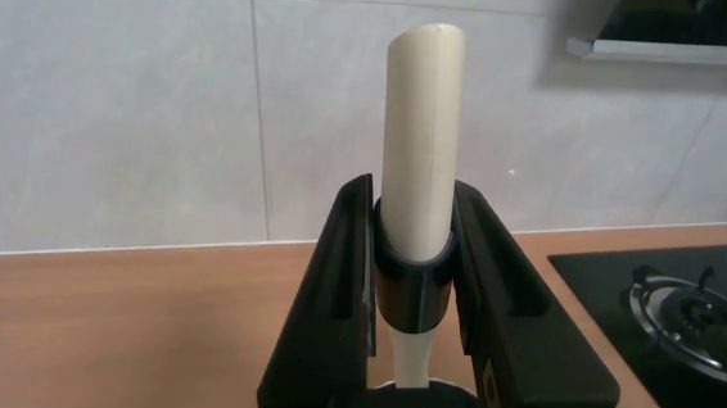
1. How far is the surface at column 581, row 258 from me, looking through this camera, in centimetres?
80.6
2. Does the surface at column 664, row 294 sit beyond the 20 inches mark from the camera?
Yes
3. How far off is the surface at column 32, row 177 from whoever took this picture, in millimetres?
654
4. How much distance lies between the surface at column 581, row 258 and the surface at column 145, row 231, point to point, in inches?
32.2
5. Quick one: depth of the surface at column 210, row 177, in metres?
0.699
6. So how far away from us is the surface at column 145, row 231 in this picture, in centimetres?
73.9
